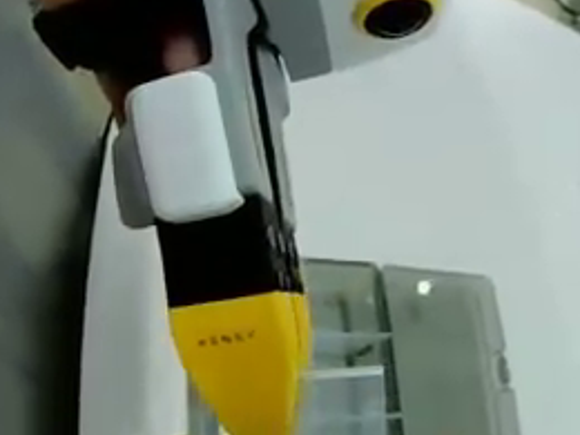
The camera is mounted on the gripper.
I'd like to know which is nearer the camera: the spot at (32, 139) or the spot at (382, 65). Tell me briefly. Closer: the spot at (32, 139)
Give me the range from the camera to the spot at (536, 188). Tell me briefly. Approximately 505 millimeters.
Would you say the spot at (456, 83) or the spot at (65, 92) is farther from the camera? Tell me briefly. That's the spot at (456, 83).
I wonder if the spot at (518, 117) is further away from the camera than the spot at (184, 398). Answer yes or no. yes
